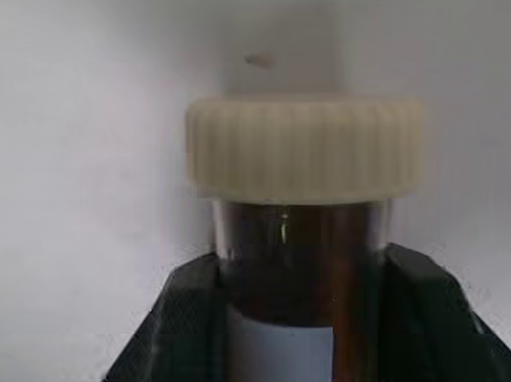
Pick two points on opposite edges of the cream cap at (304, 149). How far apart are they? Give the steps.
Real size ≈ 1.3 cm
Opposite edges: (304, 96), (304, 204)
Size in pixels = 204 - 96 = 108 px
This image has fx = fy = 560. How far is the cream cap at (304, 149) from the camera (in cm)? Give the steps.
Depth = focal length * real size / size in pixels = 560 * 1.3 / 108 = 6.7 cm
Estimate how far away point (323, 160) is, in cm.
7.0
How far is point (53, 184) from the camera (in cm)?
10.5
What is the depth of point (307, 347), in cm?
7.7
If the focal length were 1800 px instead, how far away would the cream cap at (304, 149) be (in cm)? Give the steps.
Depth = focal length * real size / size in pixels = 1800 * 1.3 / 108 = 21.7 cm
